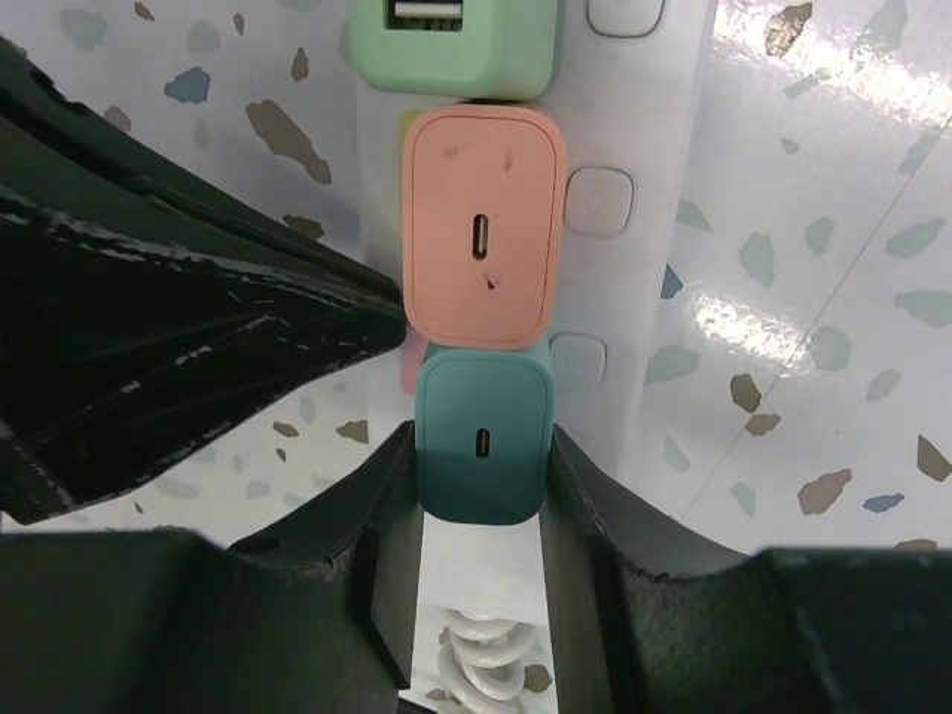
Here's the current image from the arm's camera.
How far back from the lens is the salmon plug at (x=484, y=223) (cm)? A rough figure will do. Around 10 cm.
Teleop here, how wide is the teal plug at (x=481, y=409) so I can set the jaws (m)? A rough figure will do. 0.03 m, roughly.
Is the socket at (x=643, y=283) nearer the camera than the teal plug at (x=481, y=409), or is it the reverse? The teal plug sits closer.
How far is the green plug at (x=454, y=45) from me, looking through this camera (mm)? I'd say 85 mm.
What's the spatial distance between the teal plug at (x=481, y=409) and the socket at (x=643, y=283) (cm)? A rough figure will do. I get 5 cm.
